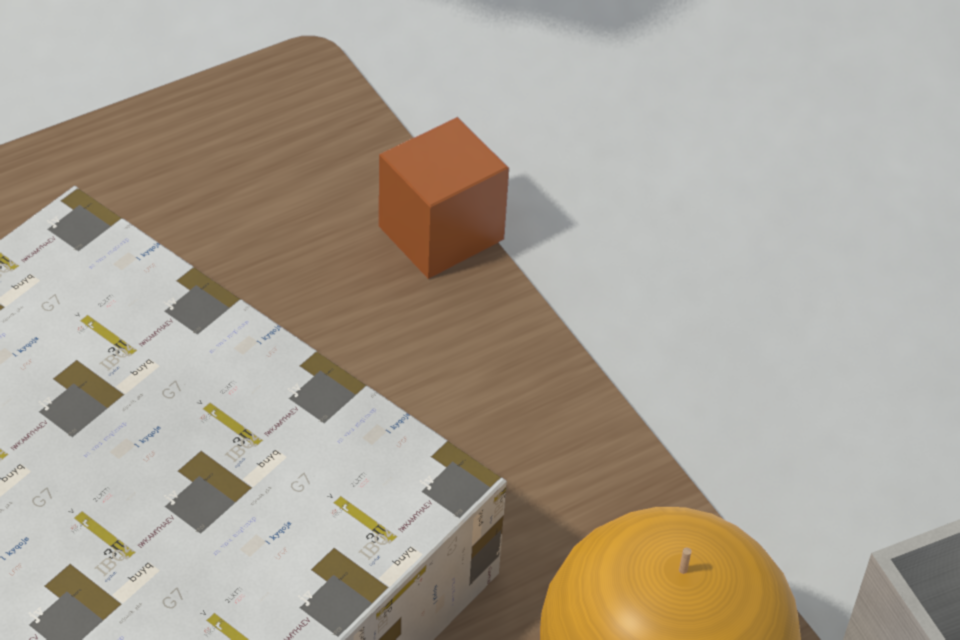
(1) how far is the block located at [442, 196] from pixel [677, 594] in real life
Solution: 8.2 inches
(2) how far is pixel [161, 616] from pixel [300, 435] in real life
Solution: 3.1 inches
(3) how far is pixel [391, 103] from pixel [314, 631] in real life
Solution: 11.7 inches
